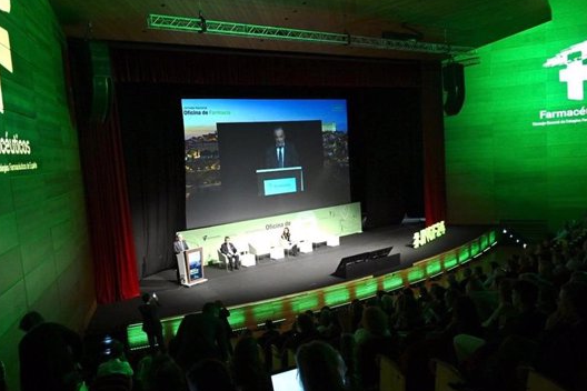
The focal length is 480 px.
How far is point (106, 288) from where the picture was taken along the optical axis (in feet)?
26.4

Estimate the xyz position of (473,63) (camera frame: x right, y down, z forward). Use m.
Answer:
(4.67, -3.43, 12.86)

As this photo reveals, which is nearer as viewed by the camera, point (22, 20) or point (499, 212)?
point (22, 20)

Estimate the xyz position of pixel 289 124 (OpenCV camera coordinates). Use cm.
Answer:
(-10, -166, 1132)

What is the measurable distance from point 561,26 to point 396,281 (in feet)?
24.7

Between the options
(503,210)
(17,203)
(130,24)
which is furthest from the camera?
(503,210)

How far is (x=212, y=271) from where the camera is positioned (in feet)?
31.9

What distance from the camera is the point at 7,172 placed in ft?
13.0

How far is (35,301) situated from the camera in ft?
14.4

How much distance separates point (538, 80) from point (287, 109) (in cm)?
627

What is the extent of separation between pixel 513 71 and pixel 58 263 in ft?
37.9

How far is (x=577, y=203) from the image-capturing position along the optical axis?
39.3 feet

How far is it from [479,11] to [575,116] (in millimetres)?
4546

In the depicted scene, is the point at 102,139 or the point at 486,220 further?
the point at 486,220

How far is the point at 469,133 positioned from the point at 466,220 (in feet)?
7.84

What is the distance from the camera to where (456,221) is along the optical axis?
1378 cm

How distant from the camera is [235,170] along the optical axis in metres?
10.5

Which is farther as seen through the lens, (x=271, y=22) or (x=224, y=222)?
(x=224, y=222)

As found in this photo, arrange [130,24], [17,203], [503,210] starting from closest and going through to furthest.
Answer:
[17,203]
[130,24]
[503,210]

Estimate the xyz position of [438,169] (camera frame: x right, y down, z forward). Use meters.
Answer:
(4.06, -0.73, 13.74)

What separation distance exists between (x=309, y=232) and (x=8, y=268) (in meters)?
8.51

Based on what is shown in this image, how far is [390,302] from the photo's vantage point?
571 centimetres

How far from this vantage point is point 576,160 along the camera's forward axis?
11.9 metres
